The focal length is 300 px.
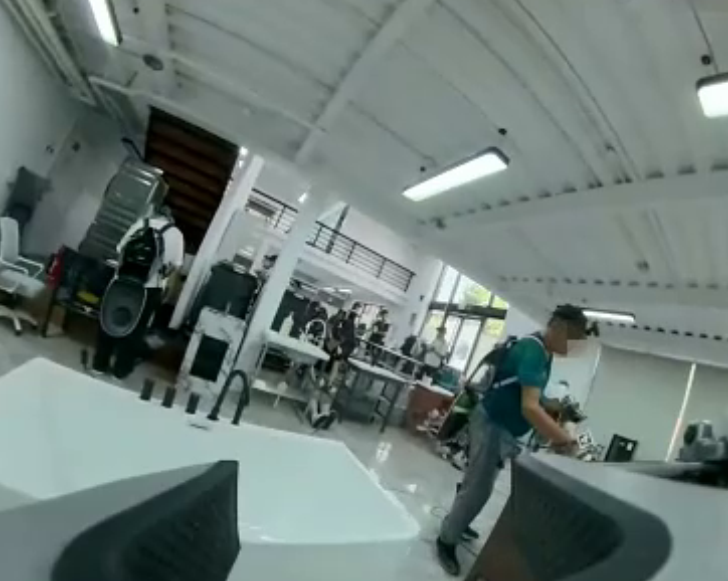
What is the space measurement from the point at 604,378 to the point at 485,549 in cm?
492.1

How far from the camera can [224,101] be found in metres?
3.148

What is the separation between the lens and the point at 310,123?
275.5 centimetres

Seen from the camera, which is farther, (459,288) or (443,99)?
(459,288)

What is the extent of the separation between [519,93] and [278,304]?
3209mm

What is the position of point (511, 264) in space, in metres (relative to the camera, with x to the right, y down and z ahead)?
(2.360, -0.445, 4.552)

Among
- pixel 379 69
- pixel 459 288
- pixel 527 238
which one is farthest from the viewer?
pixel 459 288

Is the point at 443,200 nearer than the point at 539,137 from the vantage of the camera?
No

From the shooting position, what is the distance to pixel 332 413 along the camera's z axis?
3.372 meters

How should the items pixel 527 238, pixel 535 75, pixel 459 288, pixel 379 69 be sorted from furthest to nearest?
pixel 459 288
pixel 527 238
pixel 379 69
pixel 535 75

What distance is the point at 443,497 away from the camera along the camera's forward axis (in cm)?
244.2

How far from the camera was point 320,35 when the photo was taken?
1.842m

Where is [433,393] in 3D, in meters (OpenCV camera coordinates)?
(1.038, 1.537, 4.306)

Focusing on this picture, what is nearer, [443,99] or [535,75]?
[535,75]

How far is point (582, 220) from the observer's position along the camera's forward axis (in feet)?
8.975

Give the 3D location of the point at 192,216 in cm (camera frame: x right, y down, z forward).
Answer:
(-248.4, -110.1, 407.1)

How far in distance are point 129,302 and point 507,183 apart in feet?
12.102

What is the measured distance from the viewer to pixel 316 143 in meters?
3.186

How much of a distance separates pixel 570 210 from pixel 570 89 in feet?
4.077

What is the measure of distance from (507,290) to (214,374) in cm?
427.8

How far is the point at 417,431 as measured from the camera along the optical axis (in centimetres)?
438.7

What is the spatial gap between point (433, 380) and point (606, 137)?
3664 millimetres

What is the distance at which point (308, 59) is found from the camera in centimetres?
211.6
